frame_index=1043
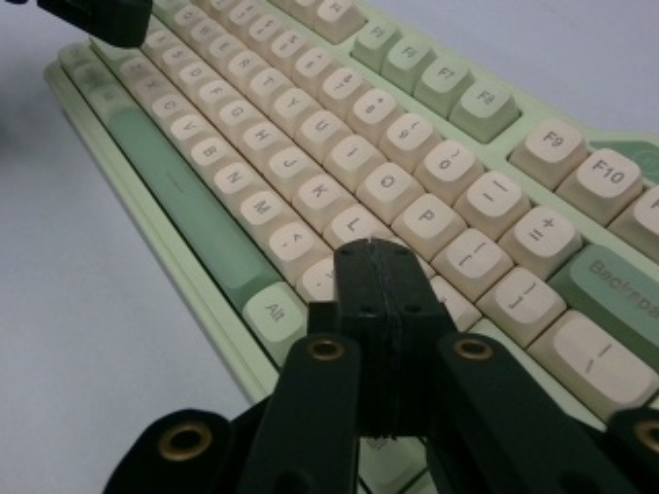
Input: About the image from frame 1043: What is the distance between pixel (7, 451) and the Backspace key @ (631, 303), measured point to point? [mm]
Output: Approximately 205 millimetres.
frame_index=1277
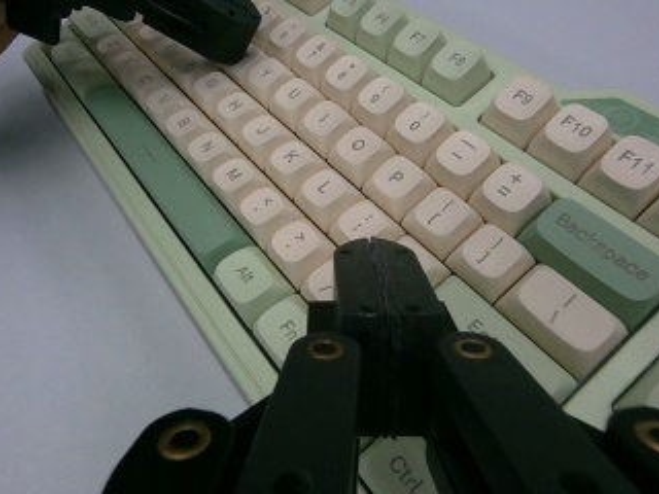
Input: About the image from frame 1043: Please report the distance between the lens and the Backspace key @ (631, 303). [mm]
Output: Approximately 116 millimetres.
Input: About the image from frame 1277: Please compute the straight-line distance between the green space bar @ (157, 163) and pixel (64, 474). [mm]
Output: Approximately 110 millimetres.
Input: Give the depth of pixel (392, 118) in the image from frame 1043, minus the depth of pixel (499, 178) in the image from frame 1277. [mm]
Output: 33 millimetres.
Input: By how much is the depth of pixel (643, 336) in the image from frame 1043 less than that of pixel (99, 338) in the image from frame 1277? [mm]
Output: 55 millimetres.
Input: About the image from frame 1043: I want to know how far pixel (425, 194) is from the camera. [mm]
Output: Approximately 150 millimetres.
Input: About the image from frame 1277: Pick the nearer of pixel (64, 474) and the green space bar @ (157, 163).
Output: Pixel (64, 474).
